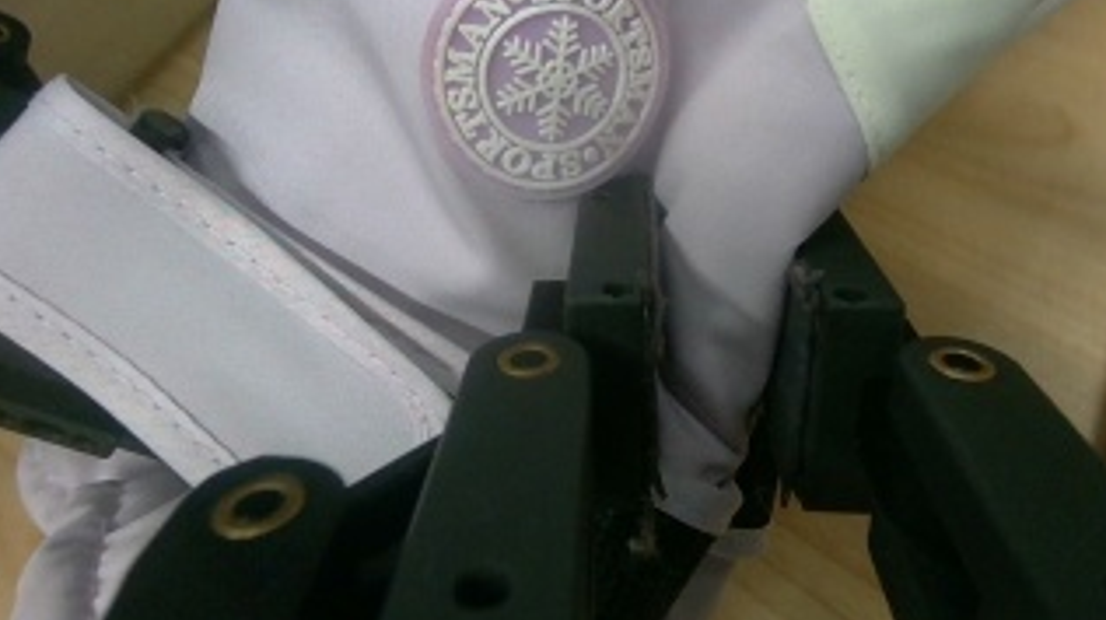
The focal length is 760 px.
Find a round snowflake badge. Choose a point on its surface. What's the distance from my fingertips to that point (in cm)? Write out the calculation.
Where the fingertips would meet: at (684, 268), depth ≈ 11.2 cm
Round snowflake badge: at (544, 75), depth ≈ 8.4 cm
Forward = object depth - fingertip depth = 8.4 - 11.2 = -2.8 cm
Right of the fingertips ≈ -1.8 cm
Down from the fingertips ≈ -2.3 cm
Distance = √(forward² + right² + down²) = √((-2.8)² + (-1.8)² + (-2.3)²) = 4.0 cm
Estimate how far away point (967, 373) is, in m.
0.071
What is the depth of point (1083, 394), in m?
0.153
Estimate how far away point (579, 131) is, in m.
0.087
